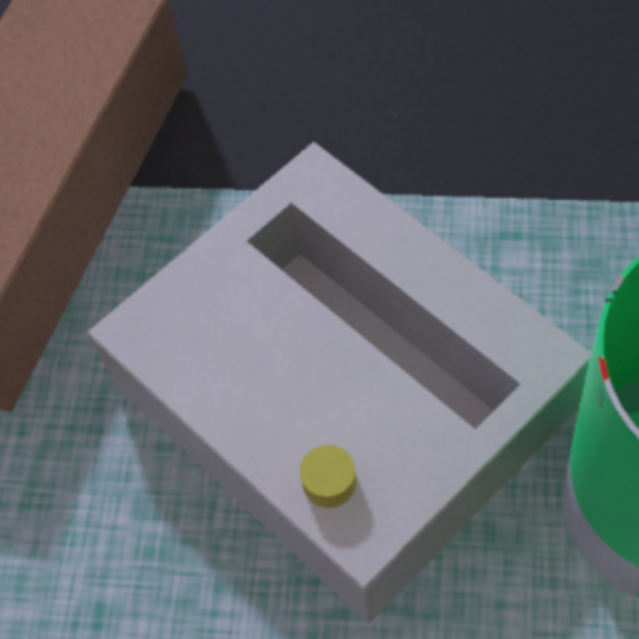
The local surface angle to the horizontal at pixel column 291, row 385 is 0°.
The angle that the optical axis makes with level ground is 59°.
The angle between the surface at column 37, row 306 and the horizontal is 90°.
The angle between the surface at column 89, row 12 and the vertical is 90°.
